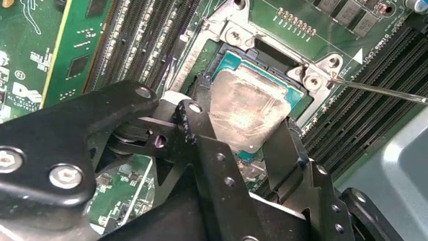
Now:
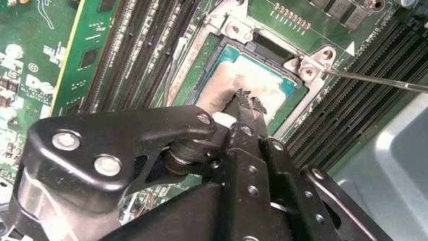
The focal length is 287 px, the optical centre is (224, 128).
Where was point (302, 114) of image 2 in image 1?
[306, 124]
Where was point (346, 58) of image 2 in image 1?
[353, 66]
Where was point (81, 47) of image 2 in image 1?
[68, 55]
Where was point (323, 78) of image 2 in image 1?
[329, 87]
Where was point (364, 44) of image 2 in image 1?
[373, 51]
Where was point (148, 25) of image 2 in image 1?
[142, 31]
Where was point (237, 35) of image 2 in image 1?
[237, 42]
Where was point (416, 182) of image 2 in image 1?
[427, 199]
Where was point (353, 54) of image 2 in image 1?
[361, 62]
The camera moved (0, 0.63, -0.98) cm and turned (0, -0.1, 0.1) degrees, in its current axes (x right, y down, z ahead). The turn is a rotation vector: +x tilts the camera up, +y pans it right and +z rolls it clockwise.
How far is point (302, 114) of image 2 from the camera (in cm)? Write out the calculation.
In image 1: (306, 124)
Lens distortion: small
With the camera's turn undone = (306, 124) rotated by (0, 0.1, -0.1) degrees = (307, 124)
Shift in y = 124 − 114 = 10 px
Pixels from centre = 124 − 128 = -4 px
Depth = (focal length × move down − pixels from centre × move ahead) / shift = (287 × 0.63 − (-4) × (-0.98)) / 10 = (180.81 − 3.92) / 10 = 176.89 / 10 = 17.7 cm
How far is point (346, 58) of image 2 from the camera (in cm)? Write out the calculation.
In image 1: (353, 66)
Lens distortion: small
With the camera's turn undone = (353, 66) rotated by (0, 0.1, -0.1) degrees = (353, 66)
Shift in y = 66 − 58 = 8 px, too small to triangulate
Depth ≈ 15.6 cm
